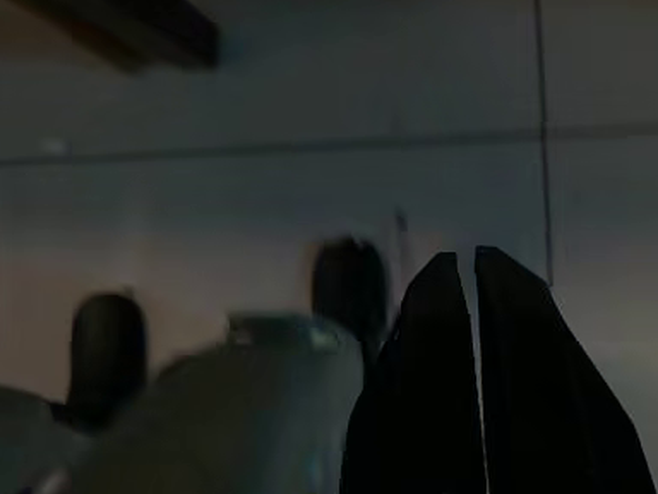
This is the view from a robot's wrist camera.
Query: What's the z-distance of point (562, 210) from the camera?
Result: ~63.0 cm
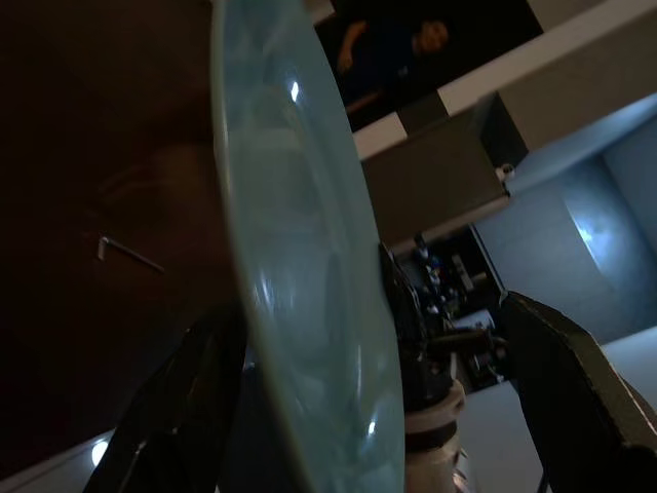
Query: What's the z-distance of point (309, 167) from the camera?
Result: ~18.0 cm
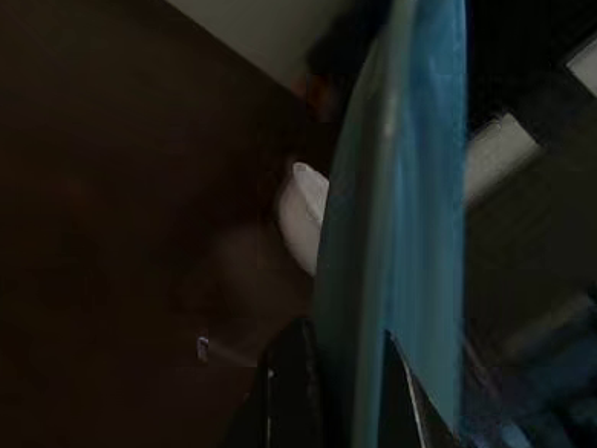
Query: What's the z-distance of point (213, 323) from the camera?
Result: ~37.1 cm
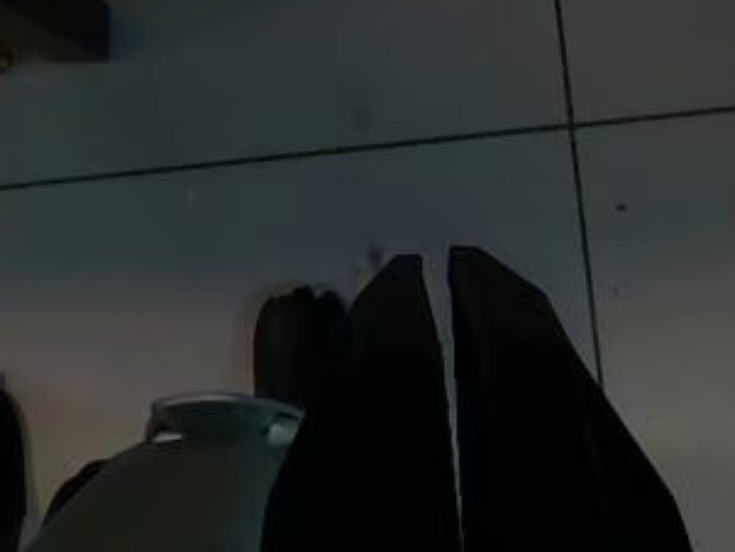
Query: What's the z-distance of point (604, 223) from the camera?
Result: ~66.0 cm
